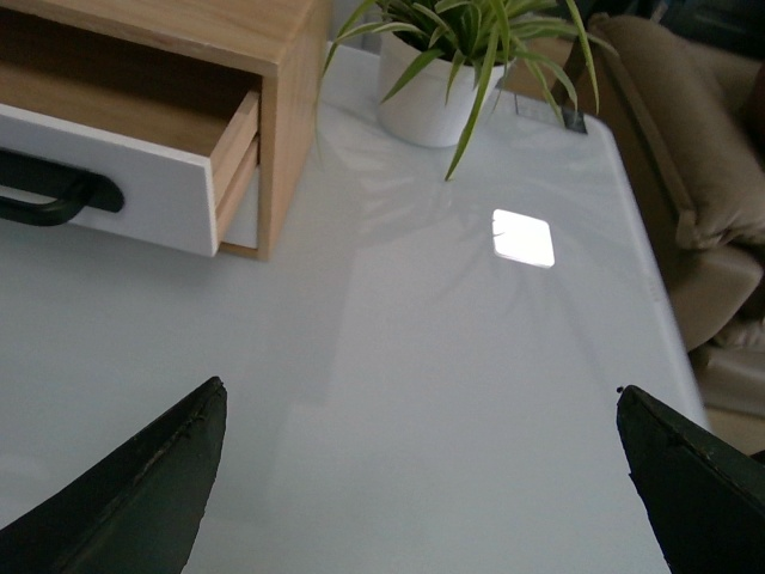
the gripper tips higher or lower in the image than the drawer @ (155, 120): lower
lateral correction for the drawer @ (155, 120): left
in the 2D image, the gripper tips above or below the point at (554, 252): below
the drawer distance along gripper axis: 32.0 cm
